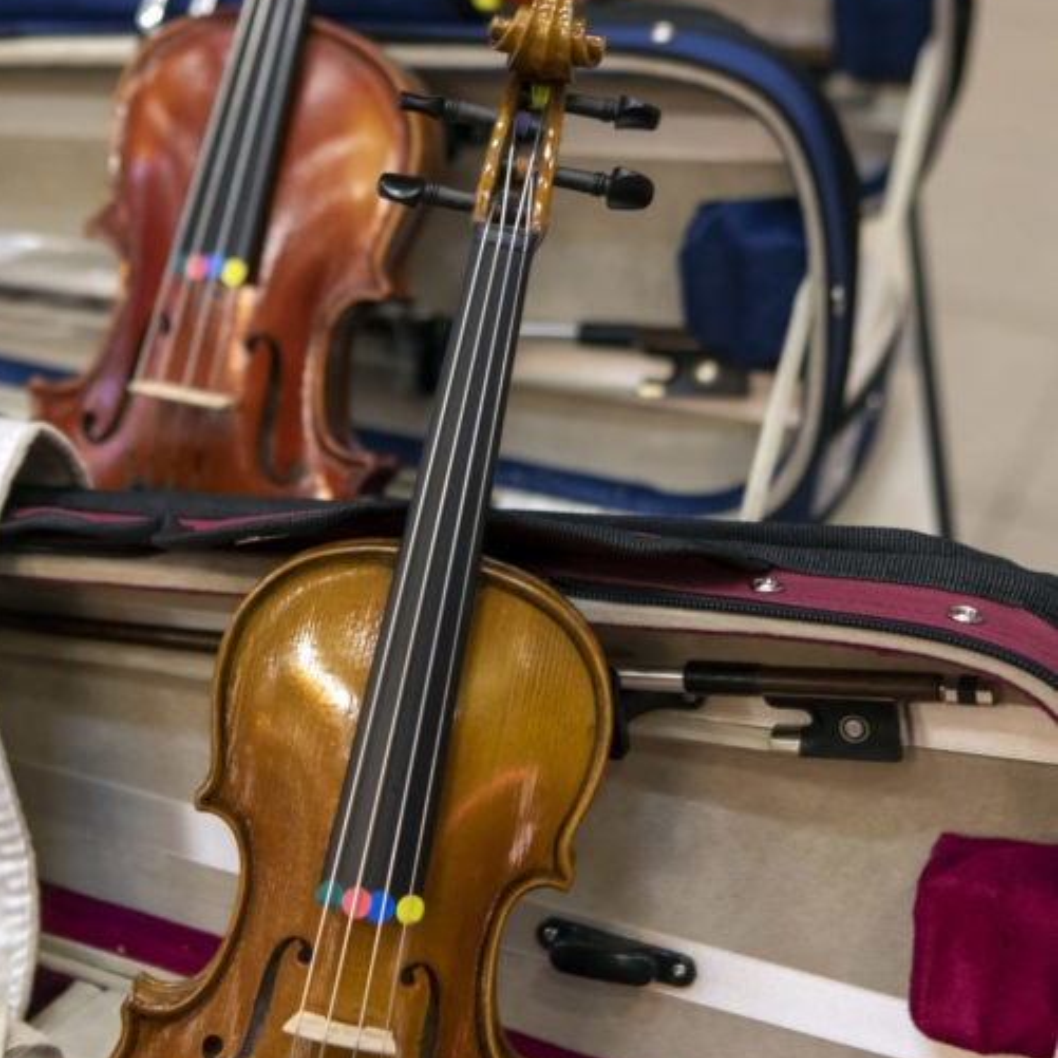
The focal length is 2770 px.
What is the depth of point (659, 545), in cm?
98.1
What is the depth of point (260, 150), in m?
1.23
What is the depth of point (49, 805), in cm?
116.0
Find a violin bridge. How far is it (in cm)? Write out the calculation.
Location: (341, 1033)
Edges: (288, 1023), (393, 1044)
Apparent size = sqrt((393 - 288)^2 + (1044 - 1023)^2) = 107 px
Physical size ≈ 3.7 cm
Depth = focal length * physical size / apparent size = 2770 * 3.7 / 107 = 95.8 cm
